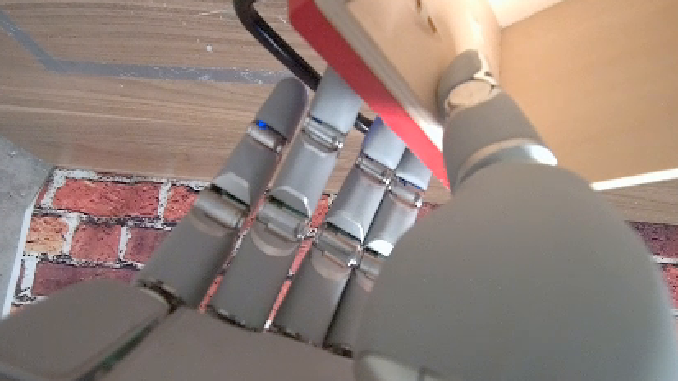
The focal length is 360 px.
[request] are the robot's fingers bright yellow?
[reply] No, they're grey.
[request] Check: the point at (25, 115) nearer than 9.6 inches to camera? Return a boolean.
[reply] False
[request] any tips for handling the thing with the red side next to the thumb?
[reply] Grip it firmly by its edges and keep clear of the cable behind it.
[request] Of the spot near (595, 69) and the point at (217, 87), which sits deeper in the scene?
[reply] point at (217, 87)
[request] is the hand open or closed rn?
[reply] It's partly closed, with the fingers mostly straight and the thumb over against the red-edged object.
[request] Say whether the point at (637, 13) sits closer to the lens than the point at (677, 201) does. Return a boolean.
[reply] True
